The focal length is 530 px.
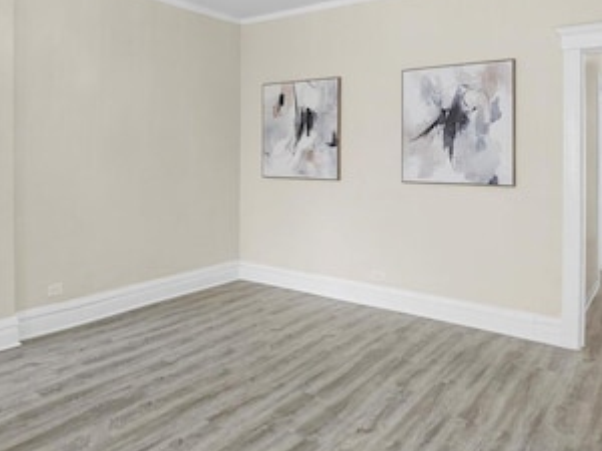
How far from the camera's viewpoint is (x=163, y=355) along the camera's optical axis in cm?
366

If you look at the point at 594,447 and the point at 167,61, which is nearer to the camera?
the point at 594,447

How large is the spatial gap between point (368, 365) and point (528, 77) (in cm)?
245

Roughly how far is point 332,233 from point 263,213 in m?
0.82

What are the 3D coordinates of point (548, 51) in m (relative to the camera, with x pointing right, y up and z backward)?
(1.79, 1.32, -4.14)

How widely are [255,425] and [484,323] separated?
2371 mm

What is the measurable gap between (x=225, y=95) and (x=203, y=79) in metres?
0.39

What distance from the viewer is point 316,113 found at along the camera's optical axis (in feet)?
17.0

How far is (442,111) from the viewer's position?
4.55m

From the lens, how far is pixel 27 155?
11.8ft

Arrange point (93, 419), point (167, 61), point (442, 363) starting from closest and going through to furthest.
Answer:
1. point (93, 419)
2. point (442, 363)
3. point (167, 61)

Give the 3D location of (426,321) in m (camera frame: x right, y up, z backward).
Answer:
(0.96, -0.74, -4.73)

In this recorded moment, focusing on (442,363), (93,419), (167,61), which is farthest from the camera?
(167,61)

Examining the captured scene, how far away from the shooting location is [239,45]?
18.3 feet

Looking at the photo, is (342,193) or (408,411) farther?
(342,193)

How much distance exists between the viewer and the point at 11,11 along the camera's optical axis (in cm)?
322

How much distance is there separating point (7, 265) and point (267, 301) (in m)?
2.37

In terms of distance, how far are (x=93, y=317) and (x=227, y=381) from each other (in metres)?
1.54

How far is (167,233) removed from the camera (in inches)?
194

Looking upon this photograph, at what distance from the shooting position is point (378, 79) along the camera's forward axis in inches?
190

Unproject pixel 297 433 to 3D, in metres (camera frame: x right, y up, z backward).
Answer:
(-0.05, -1.02, -2.86)

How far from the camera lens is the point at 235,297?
5145mm
